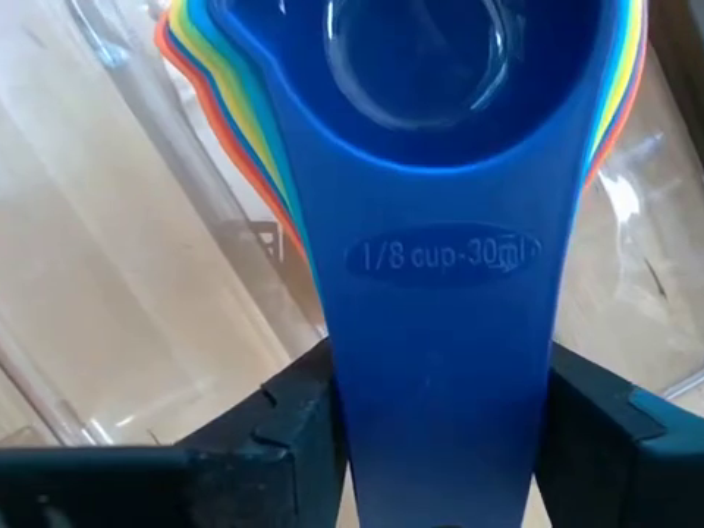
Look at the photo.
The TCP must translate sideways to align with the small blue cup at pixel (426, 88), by 5 mm to the left.
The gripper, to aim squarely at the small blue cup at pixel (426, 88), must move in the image up.
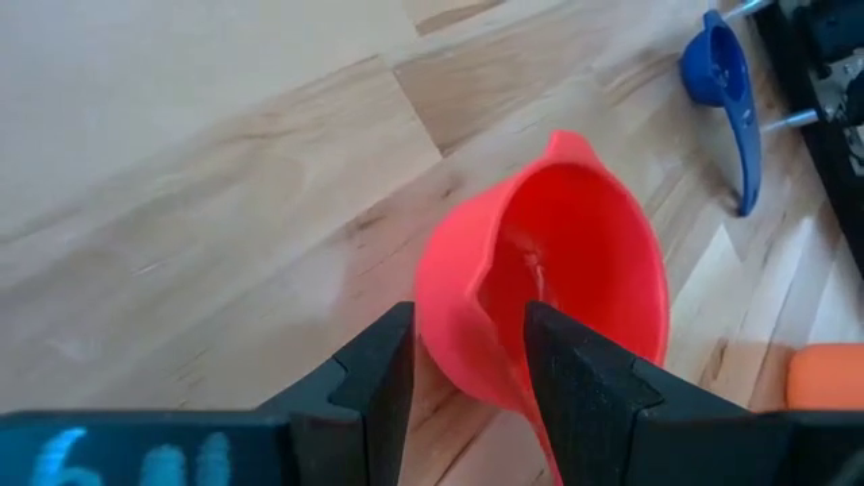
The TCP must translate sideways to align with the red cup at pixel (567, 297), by 40 mm to the right.
